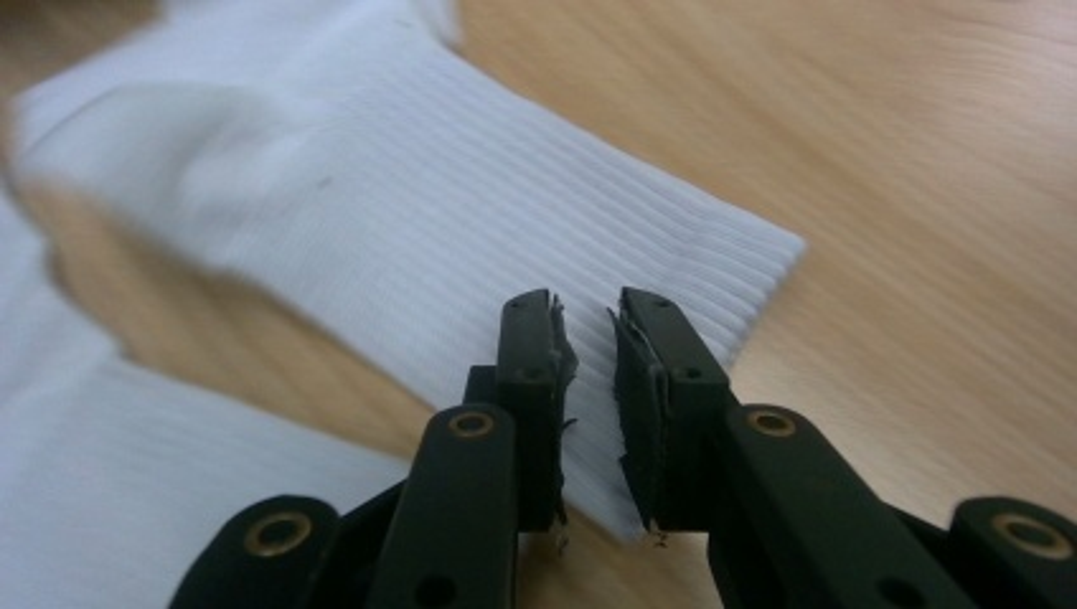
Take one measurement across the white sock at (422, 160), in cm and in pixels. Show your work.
True size ≈ 7.3 cm
Opposite edges: (324, 326), (476, 71)
Size in pixels = √((476 − 324)² + (326 − 71)²) = 297 px
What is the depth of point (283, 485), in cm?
9.4
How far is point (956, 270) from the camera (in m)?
0.119
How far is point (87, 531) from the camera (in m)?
0.113
